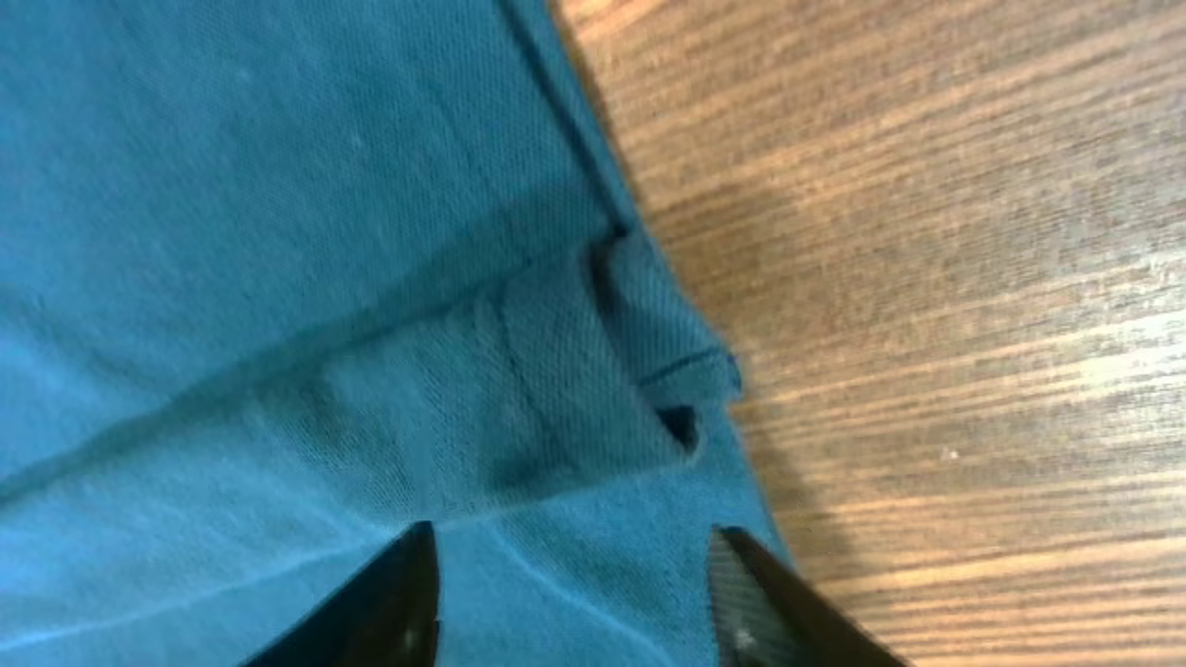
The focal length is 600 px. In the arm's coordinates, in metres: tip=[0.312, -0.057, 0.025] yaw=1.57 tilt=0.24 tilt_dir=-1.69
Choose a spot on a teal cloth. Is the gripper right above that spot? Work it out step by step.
Teal cloth: pixel (356, 334)
Where the gripper would land: (614, 470)
Gap right in the picture ~ -0.065 m
Gap up in the picture ~ 0.014 m
Picture right, in the arm's axes = (cos(yaw), sin(yaw)) = (cos(1.57), sin(1.57)) = (0.001, 1.000)
Picture up, in the arm's axes = (-sin(yaw), cos(yaw)) = (-1.000, 0.001)
Move = gap right * picture right + gap up * picture up = -0.065 * (0.001, 1.000) + 0.014 * (-1.000, 0.001) = (-0.014, -0.065) m
Target = tip + move = (0.312, -0.057) + (-0.014, -0.065) = (0.298, -0.122) m
Distance to move = sqrt((-0.014)**2 + (-0.065)**2) = 0.066 m
Lined up (within 0.02 m)? 0.066 >= 0.02, so no
